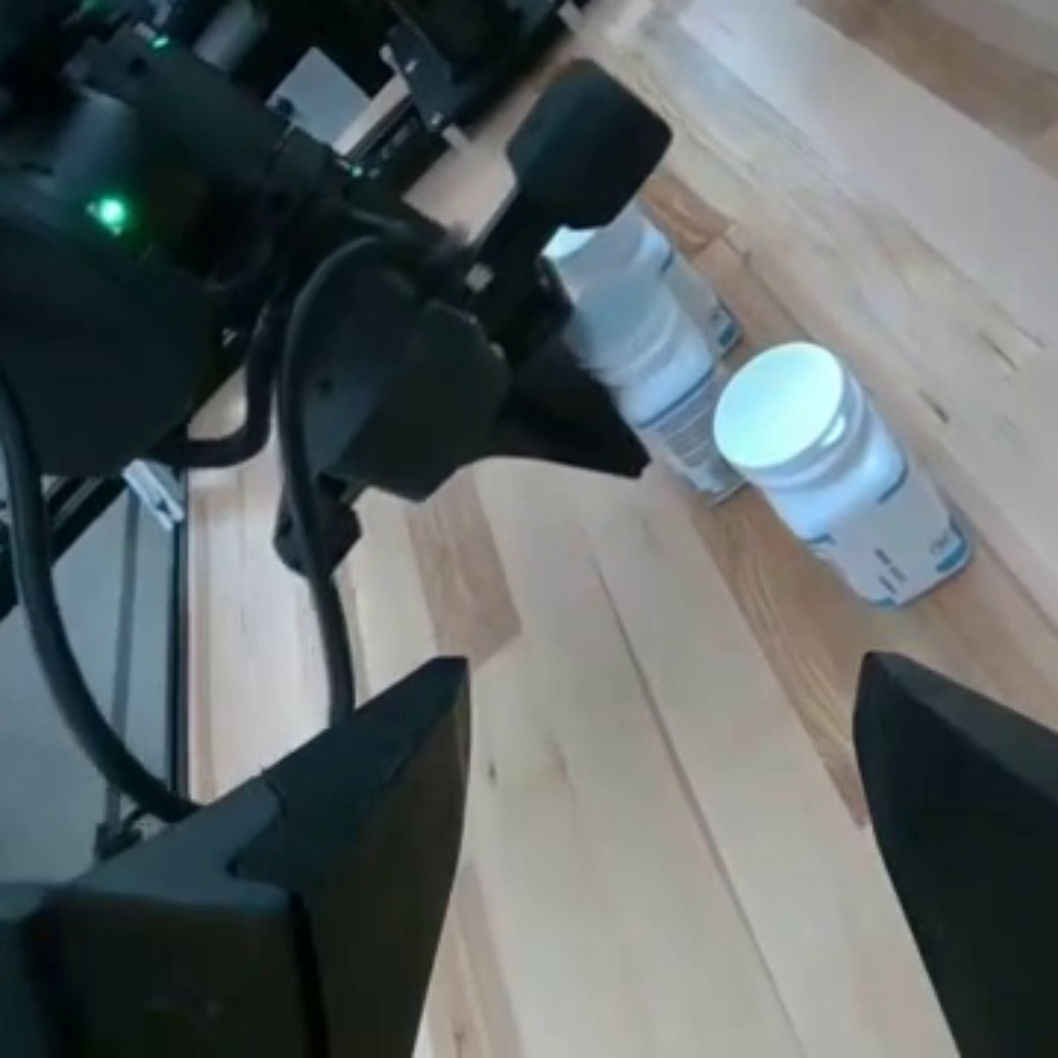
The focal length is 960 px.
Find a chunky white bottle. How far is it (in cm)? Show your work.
Location: (806, 439)
Opposite edges: (789, 523), (890, 433)
Apparent size = √((890 − 789)² + (523 − 433)²) = 135 px
Actual size ≈ 3.6 cm
Distance = focal length × actual size ÷ apparent size = 960 × 3.6 ÷ 135 = 25.6 cm
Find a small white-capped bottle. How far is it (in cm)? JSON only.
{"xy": [615, 260], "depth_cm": 32.0}
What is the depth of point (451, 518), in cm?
47.8
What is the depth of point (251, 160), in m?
0.250
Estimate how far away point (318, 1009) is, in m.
0.062
